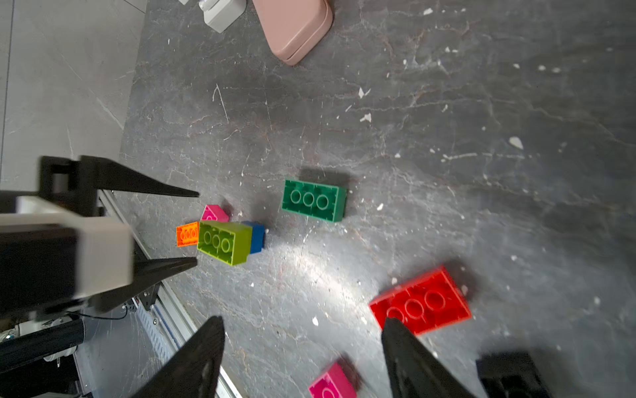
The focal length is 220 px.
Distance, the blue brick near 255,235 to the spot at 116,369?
Around 60.1 centimetres.
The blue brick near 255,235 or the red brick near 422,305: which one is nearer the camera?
The red brick.
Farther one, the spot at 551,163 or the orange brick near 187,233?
The orange brick near 187,233.
